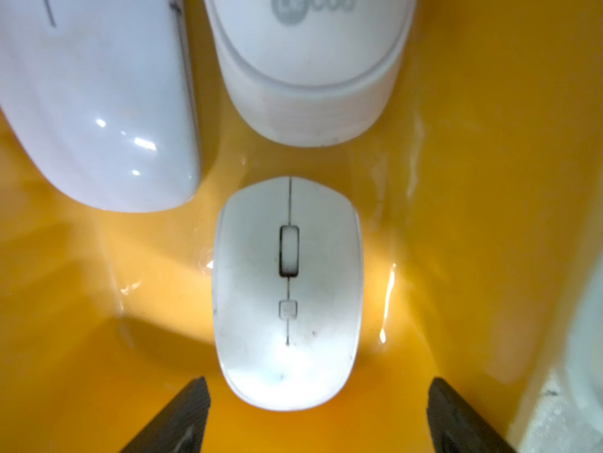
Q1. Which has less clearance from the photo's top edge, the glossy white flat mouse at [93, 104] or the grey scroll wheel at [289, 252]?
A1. The glossy white flat mouse

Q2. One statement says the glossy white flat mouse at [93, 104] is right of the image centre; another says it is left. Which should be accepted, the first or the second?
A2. The second

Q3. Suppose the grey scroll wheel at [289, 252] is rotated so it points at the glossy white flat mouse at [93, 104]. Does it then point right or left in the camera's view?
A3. Left

